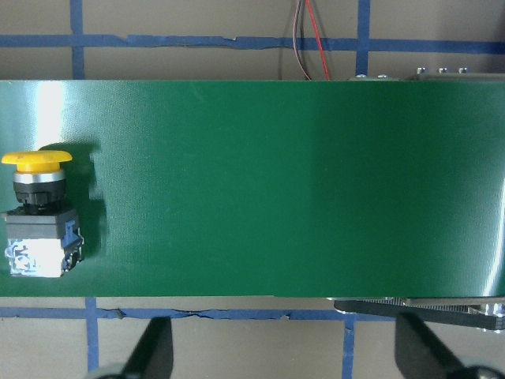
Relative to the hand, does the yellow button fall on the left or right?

left

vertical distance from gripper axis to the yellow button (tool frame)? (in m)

0.034 m up

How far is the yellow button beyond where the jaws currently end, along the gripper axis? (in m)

0.075 m

